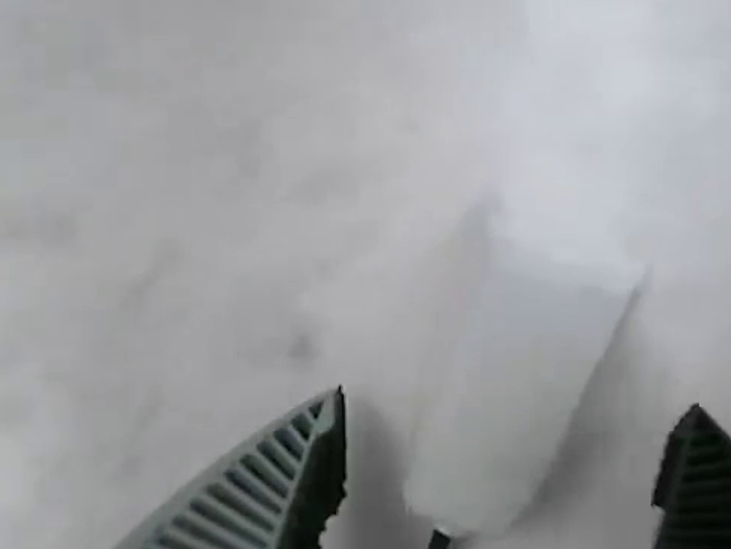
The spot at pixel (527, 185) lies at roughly 12 centimetres from the camera.
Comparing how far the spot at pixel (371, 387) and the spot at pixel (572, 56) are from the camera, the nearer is the spot at pixel (572, 56).
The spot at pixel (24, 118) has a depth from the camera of 12 centimetres.
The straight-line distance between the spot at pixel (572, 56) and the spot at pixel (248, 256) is 7 centimetres.
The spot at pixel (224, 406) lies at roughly 14 centimetres from the camera.
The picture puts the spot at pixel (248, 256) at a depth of 13 centimetres.
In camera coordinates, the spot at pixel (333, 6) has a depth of 11 centimetres.
